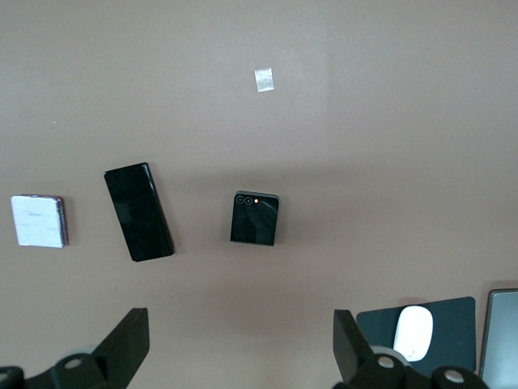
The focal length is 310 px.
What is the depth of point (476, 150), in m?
0.478
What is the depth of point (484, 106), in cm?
46.1
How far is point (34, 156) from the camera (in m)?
0.497
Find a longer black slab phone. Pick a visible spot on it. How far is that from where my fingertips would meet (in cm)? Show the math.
Where the fingertips would meet: pixel (241, 316), depth ≈ 16.4 cm
Longer black slab phone: pixel (132, 188), depth ≈ 49.9 cm
Forward = object depth - fingertip depth = 49.9 - 16.4 = 33.5 cm
Right of the fingertips ≈ -19.6 cm
Down from the fingertips ≈ -7.8 cm
Distance = √(forward² + right² + down²) = √(33.5² + (-19.6)² + (-7.8)²) = 39.6 cm
